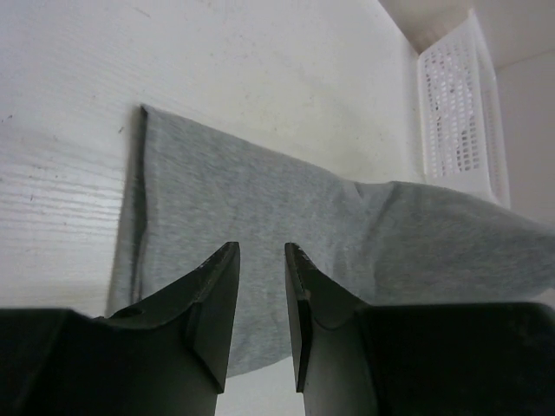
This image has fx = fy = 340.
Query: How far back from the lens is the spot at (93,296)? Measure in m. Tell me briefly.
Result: The depth of the spot at (93,296) is 0.185 metres.
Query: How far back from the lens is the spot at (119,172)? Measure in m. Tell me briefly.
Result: The depth of the spot at (119,172) is 0.204 metres.
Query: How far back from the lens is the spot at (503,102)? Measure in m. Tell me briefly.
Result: The depth of the spot at (503,102) is 0.749 metres.
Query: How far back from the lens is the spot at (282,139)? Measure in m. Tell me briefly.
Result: The depth of the spot at (282,139) is 0.322 metres.
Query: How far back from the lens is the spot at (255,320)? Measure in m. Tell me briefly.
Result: The depth of the spot at (255,320) is 0.263 metres.
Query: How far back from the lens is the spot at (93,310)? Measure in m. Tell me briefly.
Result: The depth of the spot at (93,310) is 0.185 metres.
